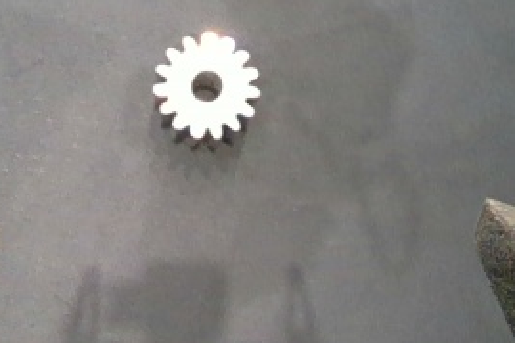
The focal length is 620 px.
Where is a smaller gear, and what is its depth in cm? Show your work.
Position in the image: (205, 89)
Endpoints: (168, 49), (237, 118)
Size in the image = sqrt((237 - 168)^2 + (118 - 49)^2) = 98 px
Physical size ≈ 4.6 cm
Depth = focal length * physical size / size in the image = 620 * 4.6 / 98 = 29.1 cm
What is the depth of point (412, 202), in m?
0.326
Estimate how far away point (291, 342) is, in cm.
32.3
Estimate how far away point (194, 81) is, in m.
0.302
